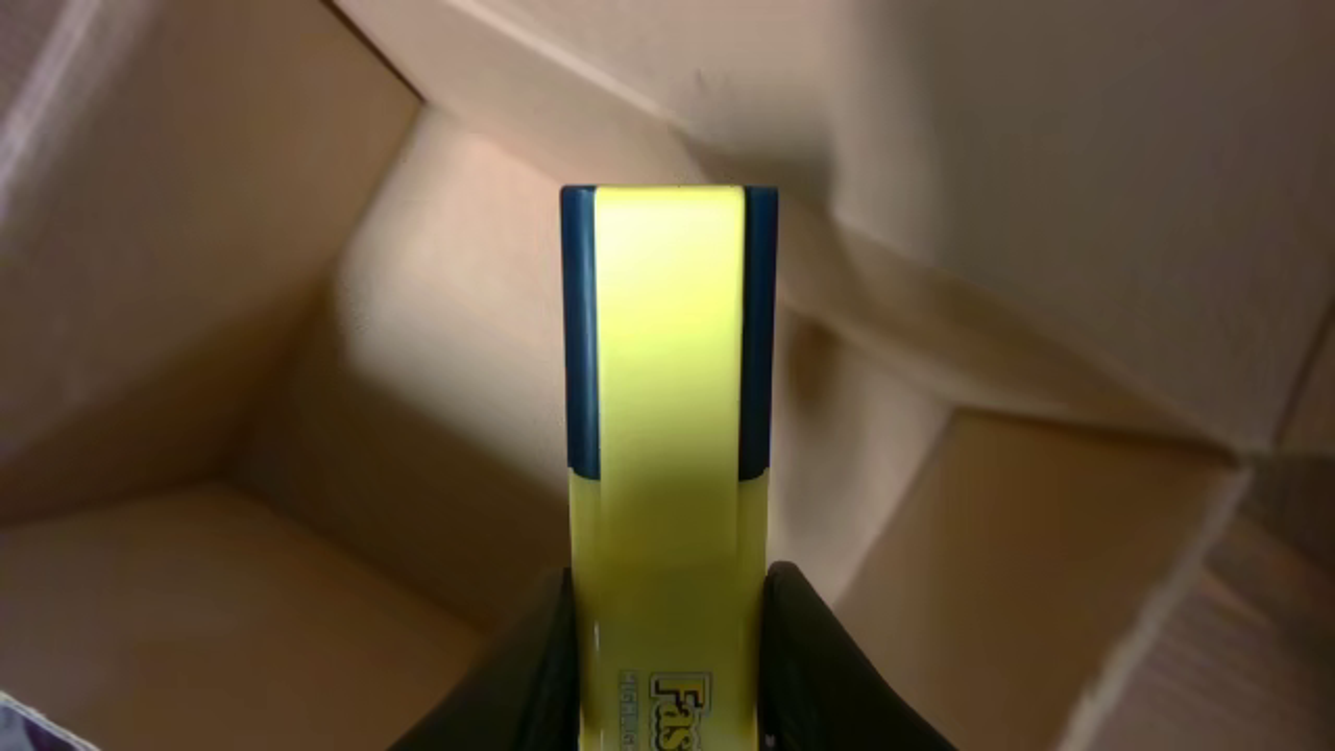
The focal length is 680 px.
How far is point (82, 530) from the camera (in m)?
0.15
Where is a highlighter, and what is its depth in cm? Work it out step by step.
Pixel: (664, 247)
Opposite edges: (570, 468), (766, 468)
Apparent size = 766 - 570 = 196 px
True size ≈ 2.3 cm
Distance from the camera = focal length * true size / apparent size = 680 * 2.3 / 196 = 8.0 cm
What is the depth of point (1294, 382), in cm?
9.9
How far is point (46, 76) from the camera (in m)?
0.10
